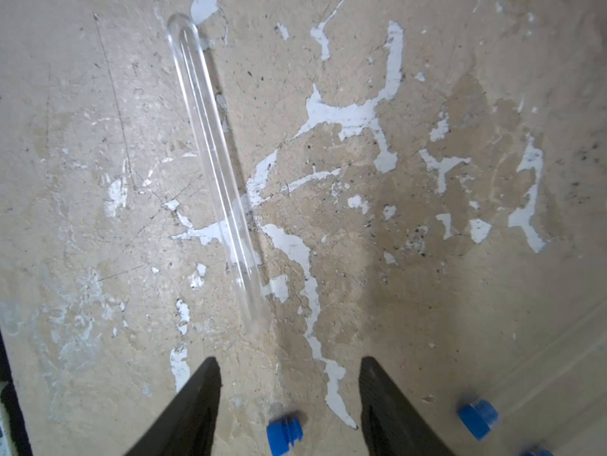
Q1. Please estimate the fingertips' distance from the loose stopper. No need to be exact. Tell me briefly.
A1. 0.09 metres from the fingertips.

